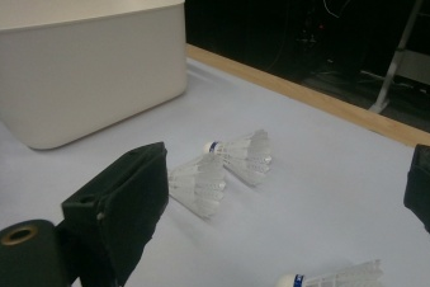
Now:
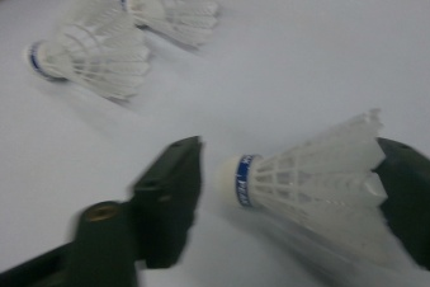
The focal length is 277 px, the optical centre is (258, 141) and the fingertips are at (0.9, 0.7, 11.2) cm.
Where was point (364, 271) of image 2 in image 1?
out of view
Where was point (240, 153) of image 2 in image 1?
[290, 270]
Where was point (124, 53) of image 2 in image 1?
[209, 183]
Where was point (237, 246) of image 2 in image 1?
out of view
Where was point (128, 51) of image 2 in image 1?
[211, 182]
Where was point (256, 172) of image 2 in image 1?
out of view
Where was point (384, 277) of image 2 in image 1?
out of view
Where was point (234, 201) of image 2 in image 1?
out of view
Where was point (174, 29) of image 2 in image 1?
[242, 171]
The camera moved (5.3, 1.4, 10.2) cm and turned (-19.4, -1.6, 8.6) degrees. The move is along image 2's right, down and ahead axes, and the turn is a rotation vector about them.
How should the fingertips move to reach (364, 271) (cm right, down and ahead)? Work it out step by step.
Match in image 1: out of view, so can't triangulate
Depth ≈ 12.8 cm
Right of the camera = (x − centre x) × depth / focal length = (364 − 258) × 12.8 / 277 = 4.9 cm
Down from the camera = (y − centre y) × depth / focal length = (271 − 141) × 12.8 / 277 = 6.0 cm
Offset = (right, down, depth) − fingertips = (4.9, 6.0, 12.8) − (0.9, 0.7, 11.2) = (4.0, 5.3, 1.6) cm
Between the fingers? no
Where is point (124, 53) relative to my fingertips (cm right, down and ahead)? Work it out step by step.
Match in image 1: (209, 183)
Lens distortion: small
Corrected for the turn = (209, 183) rotated by (19.4, 1.6, -8.6) degrees = (217, 95)
Parallax in x = 217 − 124 = 93 px
Pixels from centre = 217 − 258 = -41 px
Depth = (focal length × move right − pixels from centre × move ahead) / parallax = (277 × 5.3 − (-41) × 10.2) / 93 = (1468.1 − (-418.2)) / 93 = 1886.3 / 93 = 20.3 cm
Right of the camera = (x − centre x) × depth / focal length = (124 − 258) × 20.3 / 277 = -9.8 cm
Down from the camera = (y − centre y) × depth / focal length = (53 − 141) × 20.3 / 277 = -6.4 cm
Offset = (right, down, depth) − fingertips = (-9.8, -6.4, 20.3) − (0.9, 0.7, 11.2) = (-10.7, -7.1, 9.1) cm
Between the fingers? no
